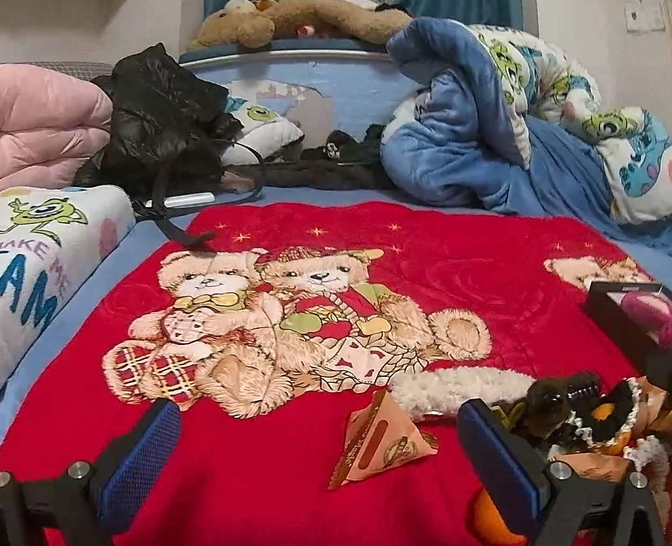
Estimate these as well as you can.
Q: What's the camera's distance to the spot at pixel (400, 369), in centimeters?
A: The distance from the camera to the spot at pixel (400, 369) is 23.7 centimeters.
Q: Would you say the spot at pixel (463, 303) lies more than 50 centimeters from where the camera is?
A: No.
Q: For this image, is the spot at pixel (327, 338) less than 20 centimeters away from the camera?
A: No.
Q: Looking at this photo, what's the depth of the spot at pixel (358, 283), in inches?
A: Along the camera's viewing axis, the spot at pixel (358, 283) is 14.4 inches out.
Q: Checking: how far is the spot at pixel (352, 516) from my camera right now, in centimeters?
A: From the viewpoint of this photo, the spot at pixel (352, 516) is 13.0 centimeters away.
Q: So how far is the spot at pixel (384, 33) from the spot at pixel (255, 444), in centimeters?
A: Straight-line distance, the spot at pixel (384, 33) to the spot at pixel (255, 444): 119.7 centimeters.
